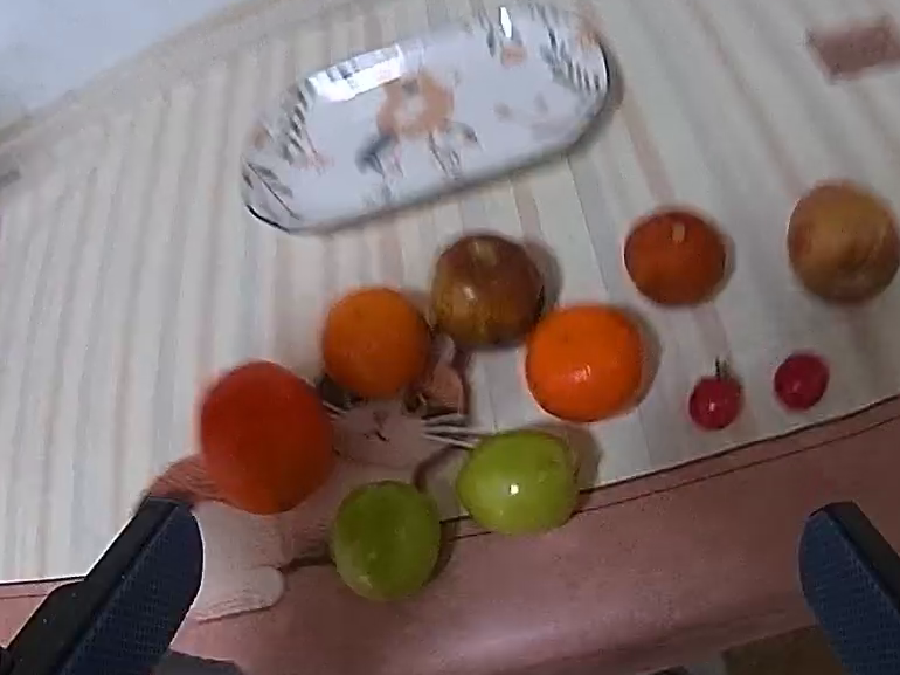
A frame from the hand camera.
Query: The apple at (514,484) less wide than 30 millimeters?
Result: Nope
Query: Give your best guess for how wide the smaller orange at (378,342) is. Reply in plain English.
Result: Approximately 64 millimeters.
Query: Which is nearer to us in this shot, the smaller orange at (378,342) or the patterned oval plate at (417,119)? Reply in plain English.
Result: The nearer one is the smaller orange.
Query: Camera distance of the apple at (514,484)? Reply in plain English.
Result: Maybe 336 millimeters.
